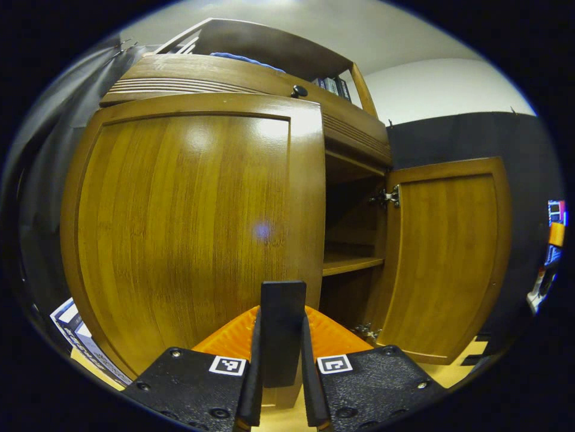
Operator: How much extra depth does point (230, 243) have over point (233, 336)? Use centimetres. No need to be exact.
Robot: 5 cm
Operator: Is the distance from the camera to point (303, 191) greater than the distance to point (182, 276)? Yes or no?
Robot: yes
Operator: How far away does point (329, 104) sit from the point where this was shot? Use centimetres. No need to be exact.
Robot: 28 cm
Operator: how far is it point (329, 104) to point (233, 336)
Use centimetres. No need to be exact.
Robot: 38 cm
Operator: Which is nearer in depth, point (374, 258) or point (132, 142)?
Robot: point (132, 142)
